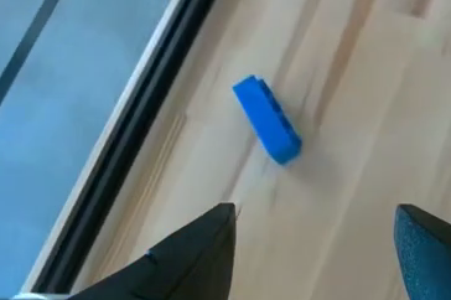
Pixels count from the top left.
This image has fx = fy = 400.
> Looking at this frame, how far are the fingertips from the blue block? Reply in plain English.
Distance from the fingertips to the blue block: 190 millimetres.
